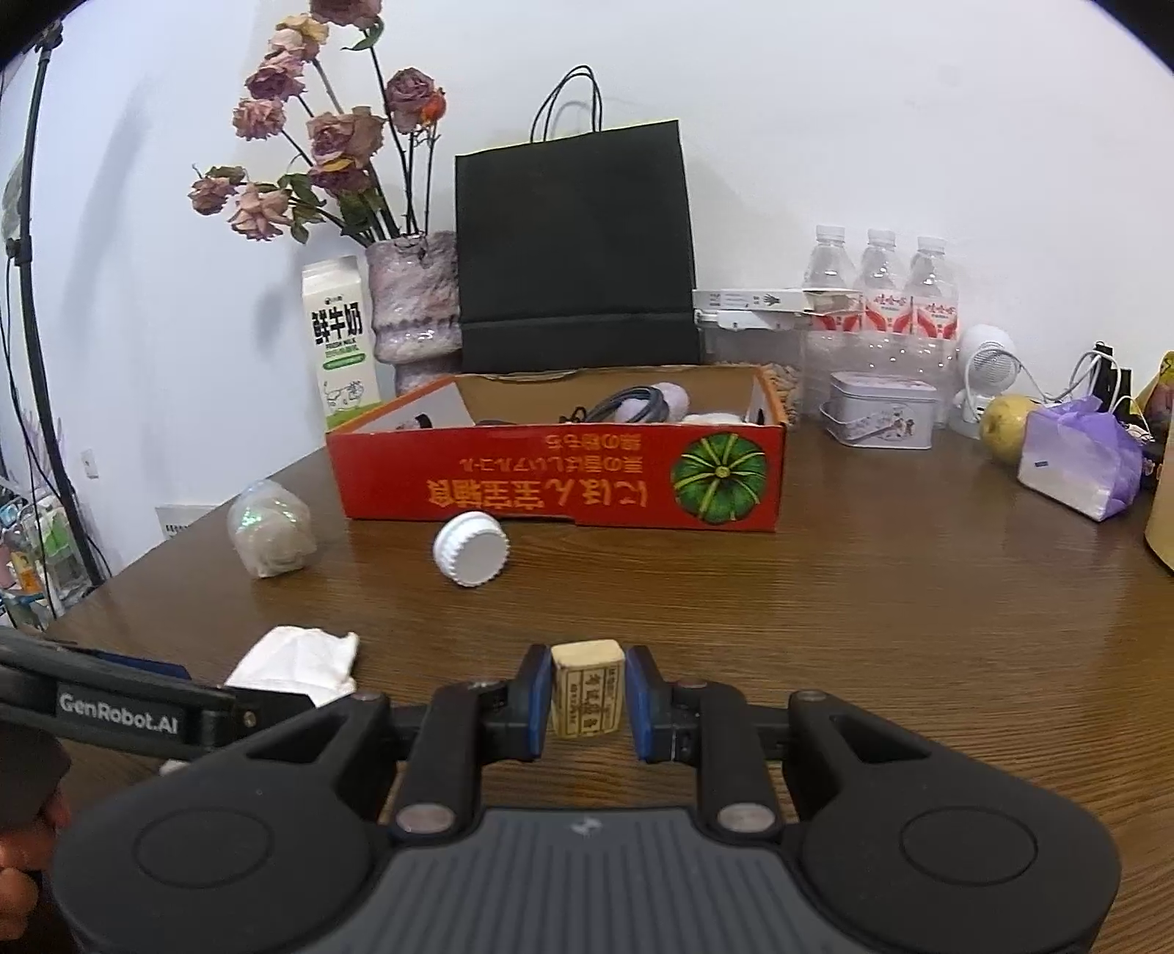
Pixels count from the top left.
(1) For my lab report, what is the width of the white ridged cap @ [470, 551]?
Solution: 41 millimeters
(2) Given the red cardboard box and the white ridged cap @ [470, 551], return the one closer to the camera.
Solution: The white ridged cap
